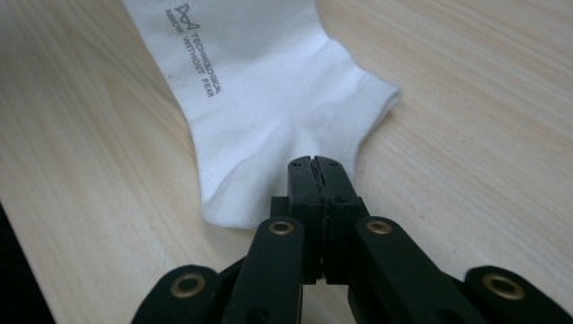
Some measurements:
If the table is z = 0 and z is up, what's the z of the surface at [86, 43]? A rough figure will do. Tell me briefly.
Its height is 0 cm.
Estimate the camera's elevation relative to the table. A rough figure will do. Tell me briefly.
The camera is at 11 cm.
